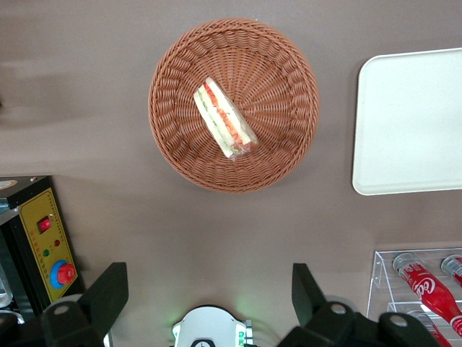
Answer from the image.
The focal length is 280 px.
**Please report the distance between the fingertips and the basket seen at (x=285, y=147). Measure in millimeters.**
About 394 mm

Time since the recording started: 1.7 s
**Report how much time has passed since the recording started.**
1.7 s

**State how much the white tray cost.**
Can't tell from the photo

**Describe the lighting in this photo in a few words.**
Soft, fairly even indoor light

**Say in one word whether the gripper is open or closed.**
Open

